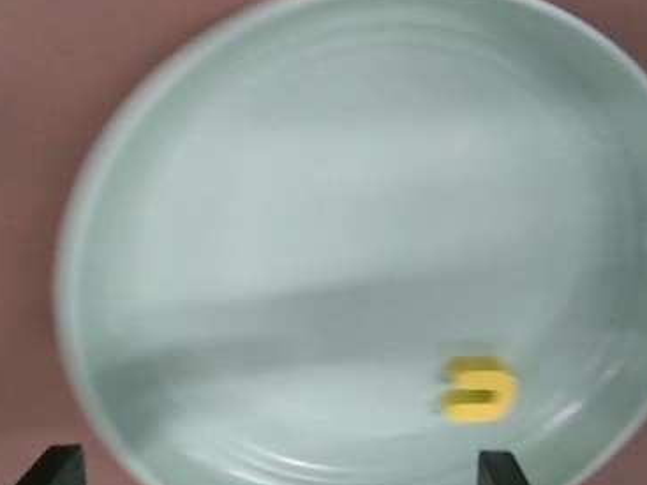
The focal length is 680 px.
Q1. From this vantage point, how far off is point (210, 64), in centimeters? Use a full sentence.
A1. The z-distance from the camera to point (210, 64) is 18.2 cm.

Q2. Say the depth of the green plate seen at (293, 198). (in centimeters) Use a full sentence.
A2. The distance from the camera to the green plate seen at (293, 198) is 21.6 cm.

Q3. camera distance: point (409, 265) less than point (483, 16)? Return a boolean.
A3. false

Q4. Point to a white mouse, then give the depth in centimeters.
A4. I can't find the white mouse in this picture.

